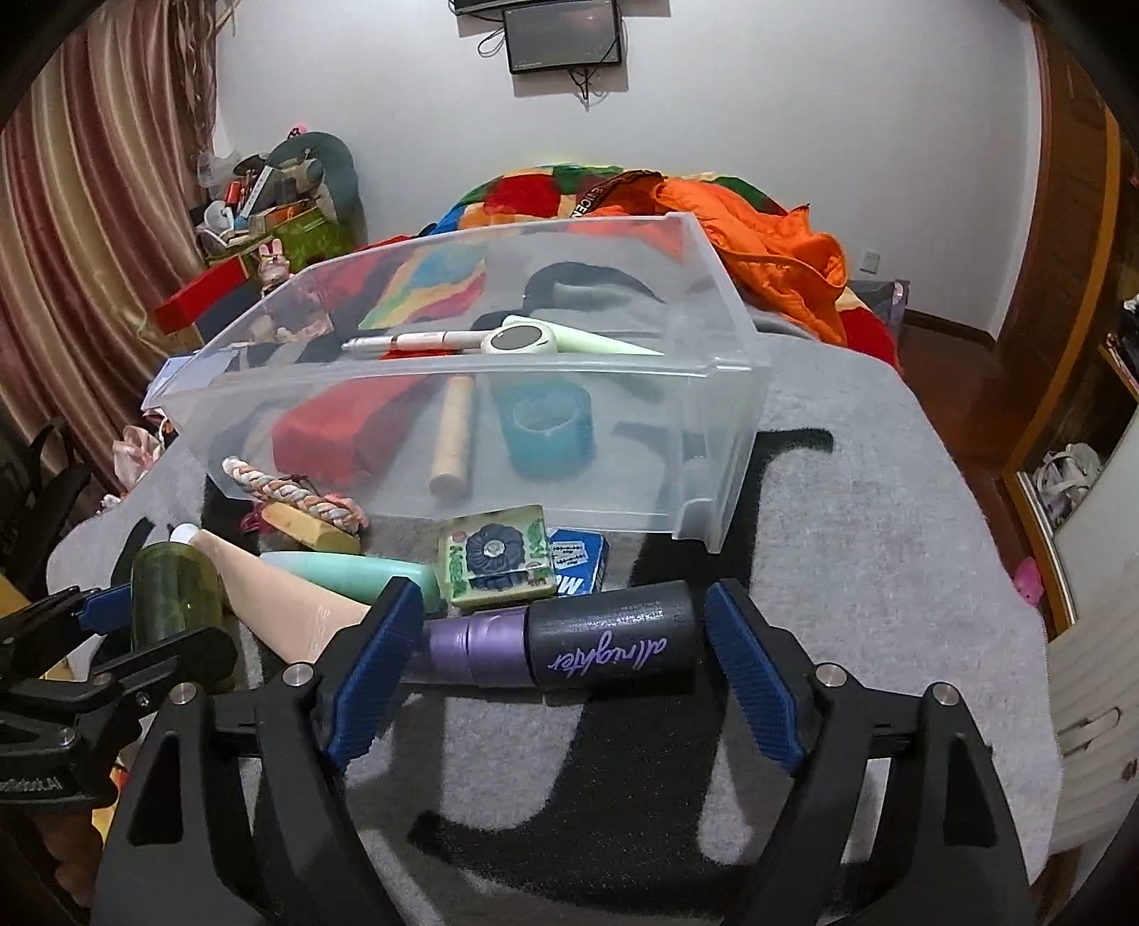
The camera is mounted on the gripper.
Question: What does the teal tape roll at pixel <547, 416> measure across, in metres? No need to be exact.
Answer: 0.03

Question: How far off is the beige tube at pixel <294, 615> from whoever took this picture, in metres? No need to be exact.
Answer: 0.11

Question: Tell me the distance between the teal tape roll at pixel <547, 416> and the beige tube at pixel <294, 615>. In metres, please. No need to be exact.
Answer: 0.10

